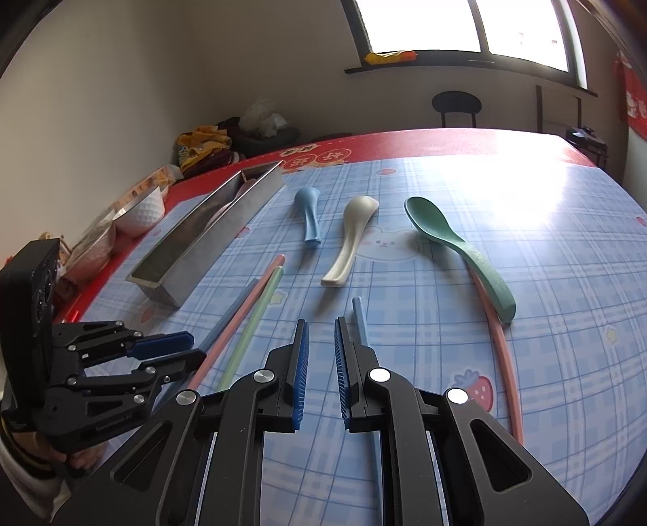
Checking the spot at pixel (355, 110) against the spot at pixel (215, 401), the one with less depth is the spot at pixel (215, 401).
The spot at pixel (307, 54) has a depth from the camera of 90.4 centimeters.
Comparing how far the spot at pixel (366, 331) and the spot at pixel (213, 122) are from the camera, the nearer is the spot at pixel (366, 331).
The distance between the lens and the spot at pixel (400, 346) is 14.6 centimeters.
